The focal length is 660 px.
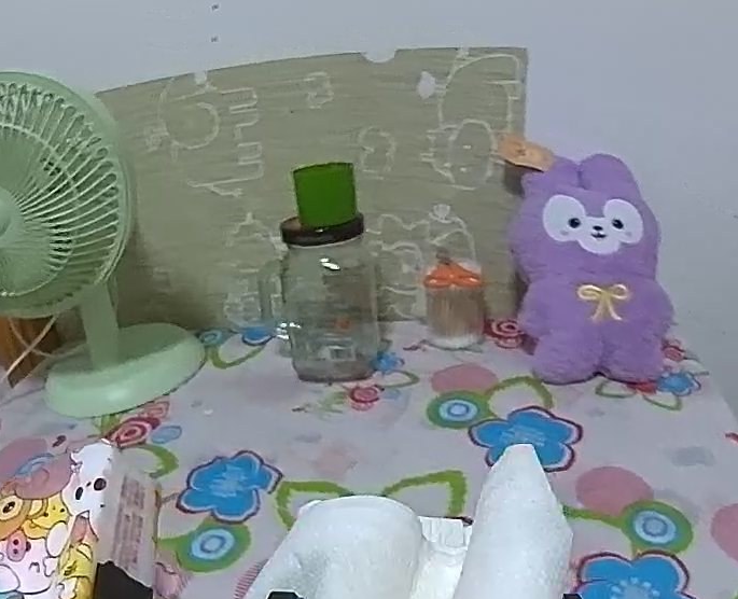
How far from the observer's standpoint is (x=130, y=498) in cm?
14.2

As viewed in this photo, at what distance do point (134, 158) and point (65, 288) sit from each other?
218mm

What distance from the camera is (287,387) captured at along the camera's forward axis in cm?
59.1

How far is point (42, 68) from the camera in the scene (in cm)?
65.6

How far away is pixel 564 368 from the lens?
1.784 feet

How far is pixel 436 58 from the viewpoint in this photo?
2.034 ft

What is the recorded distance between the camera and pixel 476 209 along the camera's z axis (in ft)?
2.192

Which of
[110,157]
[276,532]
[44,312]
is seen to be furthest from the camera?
[44,312]

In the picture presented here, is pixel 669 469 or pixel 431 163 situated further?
pixel 431 163

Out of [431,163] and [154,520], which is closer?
[154,520]

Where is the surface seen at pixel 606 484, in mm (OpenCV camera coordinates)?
(160, 121, 416)

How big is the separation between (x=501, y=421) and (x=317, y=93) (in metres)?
0.370

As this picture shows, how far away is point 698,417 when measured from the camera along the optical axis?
1.579 ft

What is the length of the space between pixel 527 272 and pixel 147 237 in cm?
41.3

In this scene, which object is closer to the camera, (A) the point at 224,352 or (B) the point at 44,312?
(B) the point at 44,312

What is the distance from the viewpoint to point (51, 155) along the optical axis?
0.462m

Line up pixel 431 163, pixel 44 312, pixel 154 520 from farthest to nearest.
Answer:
pixel 431 163 → pixel 44 312 → pixel 154 520

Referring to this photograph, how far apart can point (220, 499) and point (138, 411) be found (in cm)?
18.0

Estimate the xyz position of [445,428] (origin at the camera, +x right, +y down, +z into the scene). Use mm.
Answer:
(59, 98, 501)

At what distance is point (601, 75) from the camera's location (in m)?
0.602

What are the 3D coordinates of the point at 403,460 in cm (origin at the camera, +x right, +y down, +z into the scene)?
(2.4, 11.5, 46.7)

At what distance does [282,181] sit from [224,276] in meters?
0.126

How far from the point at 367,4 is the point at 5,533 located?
1.943 feet
